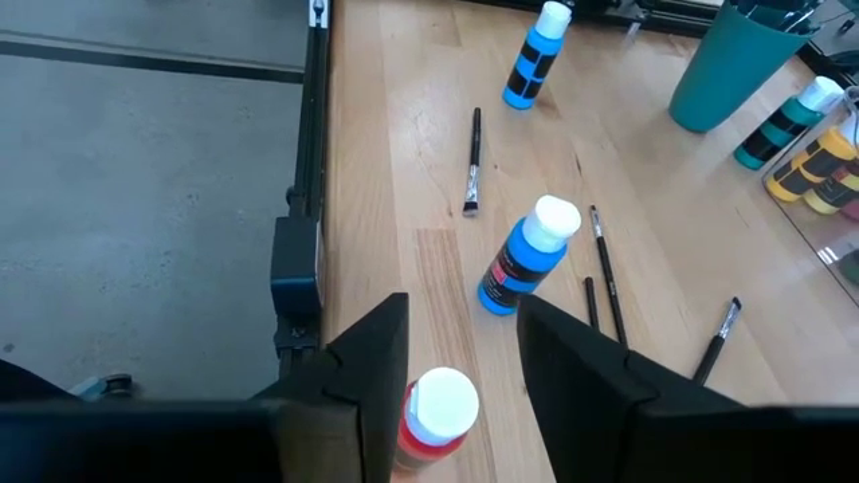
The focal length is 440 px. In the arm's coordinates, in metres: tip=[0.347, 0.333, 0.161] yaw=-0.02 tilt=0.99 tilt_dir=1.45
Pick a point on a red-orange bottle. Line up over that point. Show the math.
Red-orange bottle: pixel (435, 411)
Spot straight below the gripper: (424, 396)
Gap right in the image: about 0.004 m
Gap up in the image: about -0.005 m
Image right, in the arm's axes = (cos(yaw), sin(yaw)) = (cos(-0.02), sin(-0.02)) = (1.000, -0.020)
Image up, in the arm's axes = (-sin(yaw), cos(yaw)) = (0.020, 1.000)
Move = gap right * image right + gap up * image up = 0.004 * (1.000, -0.020) + (-0.005) * (0.020, 1.000) = (0.004, -0.005) m
New position = tip + move = (0.347, 0.333) + (0.004, -0.005) = (0.351, 0.328) m
Distance to move = sqrt(0.004^2 + (-0.005)^2) = 0.006 m
Lined up before moving (within 0.02 m)? 0.006 < 0.02, so yes
